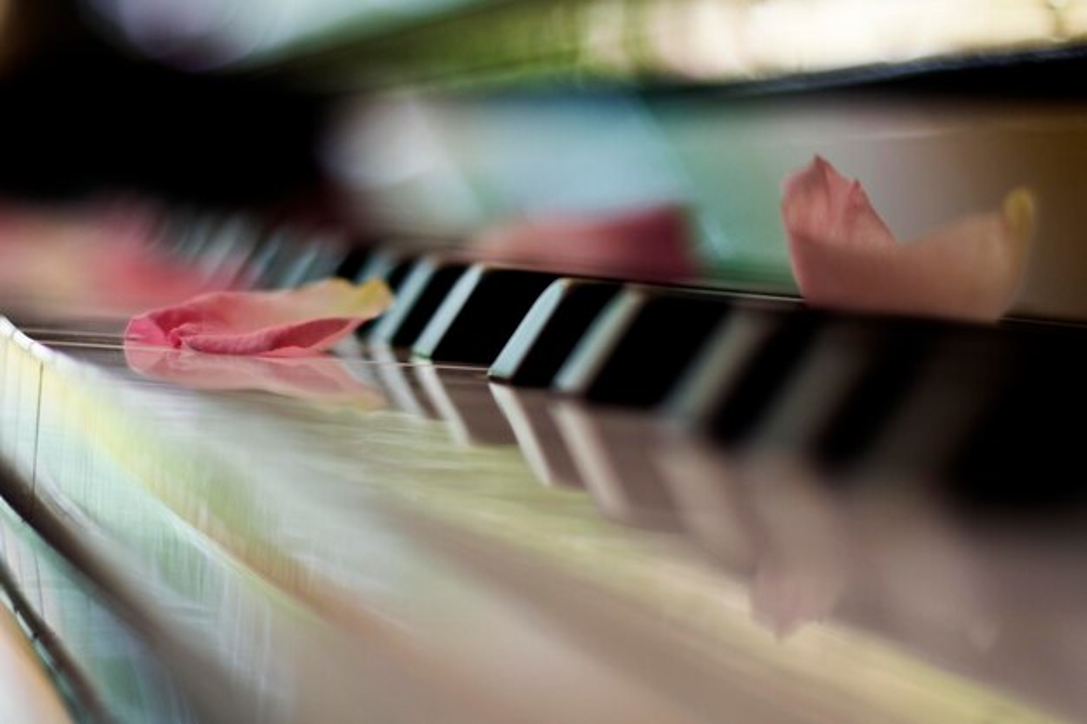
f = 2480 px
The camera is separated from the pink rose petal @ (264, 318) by 0.426 m.
